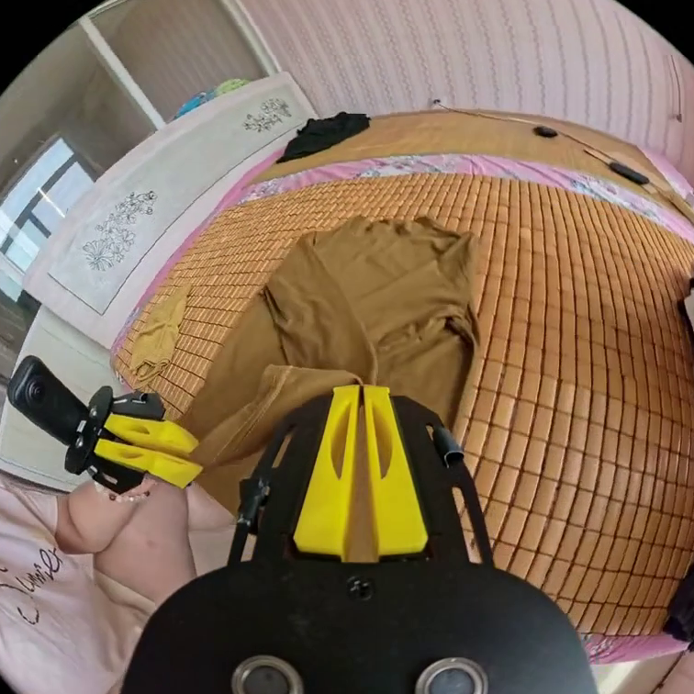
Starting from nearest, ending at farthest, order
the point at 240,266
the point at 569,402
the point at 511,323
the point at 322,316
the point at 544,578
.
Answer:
the point at 544,578, the point at 569,402, the point at 511,323, the point at 322,316, the point at 240,266

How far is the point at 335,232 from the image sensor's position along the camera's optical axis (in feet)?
1.924

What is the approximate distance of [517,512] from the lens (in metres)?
0.199

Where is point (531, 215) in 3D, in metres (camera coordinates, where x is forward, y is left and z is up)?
(0.430, -0.382, 0.298)

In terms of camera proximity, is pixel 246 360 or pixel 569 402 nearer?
pixel 569 402

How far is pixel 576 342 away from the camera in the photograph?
27.3 cm

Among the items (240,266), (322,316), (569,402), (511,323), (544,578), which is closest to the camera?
(544,578)

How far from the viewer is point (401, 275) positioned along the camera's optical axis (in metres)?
0.443

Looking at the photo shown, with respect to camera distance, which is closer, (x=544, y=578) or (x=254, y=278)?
(x=544, y=578)

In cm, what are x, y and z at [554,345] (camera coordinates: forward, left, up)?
(27.9, -27.9, 1.2)

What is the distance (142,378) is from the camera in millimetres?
584

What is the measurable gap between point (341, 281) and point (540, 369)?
0.364 metres

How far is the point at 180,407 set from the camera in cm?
46.7

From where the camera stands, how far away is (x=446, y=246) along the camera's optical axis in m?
0.445

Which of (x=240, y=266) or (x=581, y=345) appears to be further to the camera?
(x=240, y=266)

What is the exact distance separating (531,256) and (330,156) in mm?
1007

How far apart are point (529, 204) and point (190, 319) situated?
2.872ft

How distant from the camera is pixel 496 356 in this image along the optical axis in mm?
303

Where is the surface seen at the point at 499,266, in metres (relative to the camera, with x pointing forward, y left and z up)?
(0.381, -0.253, 0.144)

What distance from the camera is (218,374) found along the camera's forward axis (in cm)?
46.1

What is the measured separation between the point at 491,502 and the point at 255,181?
5.027 ft

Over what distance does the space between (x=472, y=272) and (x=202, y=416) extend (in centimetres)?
53.5

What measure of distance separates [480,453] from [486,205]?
0.522m
